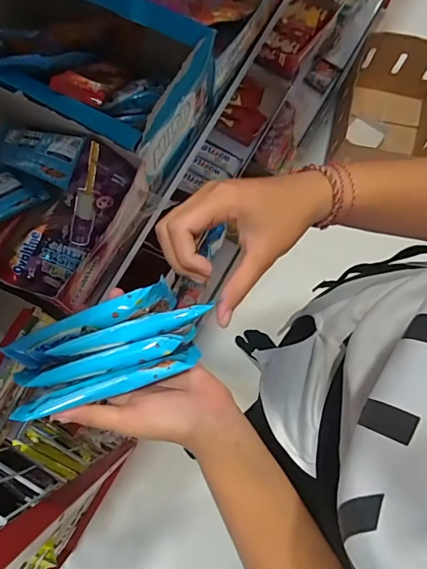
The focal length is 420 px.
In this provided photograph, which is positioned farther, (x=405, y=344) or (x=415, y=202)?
(x=415, y=202)

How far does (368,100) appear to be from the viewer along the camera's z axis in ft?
5.136

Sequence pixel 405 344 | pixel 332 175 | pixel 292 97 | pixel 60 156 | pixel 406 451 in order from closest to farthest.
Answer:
1. pixel 406 451
2. pixel 405 344
3. pixel 332 175
4. pixel 60 156
5. pixel 292 97

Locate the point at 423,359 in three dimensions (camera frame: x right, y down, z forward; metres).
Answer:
(0.111, 0.042, 0.238)

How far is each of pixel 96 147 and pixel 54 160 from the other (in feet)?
0.131

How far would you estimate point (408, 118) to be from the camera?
63.00 inches

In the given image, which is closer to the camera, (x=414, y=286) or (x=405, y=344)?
(x=405, y=344)

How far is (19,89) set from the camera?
38.2 cm

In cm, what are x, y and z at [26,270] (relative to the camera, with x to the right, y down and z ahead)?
(-17.4, -1.2, 37.6)

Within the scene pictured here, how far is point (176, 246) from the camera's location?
285 millimetres

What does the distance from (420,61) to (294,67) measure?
723 millimetres

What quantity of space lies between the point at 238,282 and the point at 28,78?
28.0cm

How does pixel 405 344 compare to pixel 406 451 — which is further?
pixel 405 344

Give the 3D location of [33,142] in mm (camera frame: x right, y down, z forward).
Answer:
(-172, -133, 396)

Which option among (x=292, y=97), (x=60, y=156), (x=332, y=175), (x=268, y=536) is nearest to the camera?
(x=268, y=536)

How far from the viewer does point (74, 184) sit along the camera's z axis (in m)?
0.374

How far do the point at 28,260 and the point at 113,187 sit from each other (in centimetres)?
10.4

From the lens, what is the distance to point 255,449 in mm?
306

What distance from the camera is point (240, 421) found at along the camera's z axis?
30.8 centimetres

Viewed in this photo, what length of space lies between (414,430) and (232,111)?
0.858m

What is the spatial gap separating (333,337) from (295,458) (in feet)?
0.368

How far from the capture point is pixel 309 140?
1468mm

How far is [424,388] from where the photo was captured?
229mm
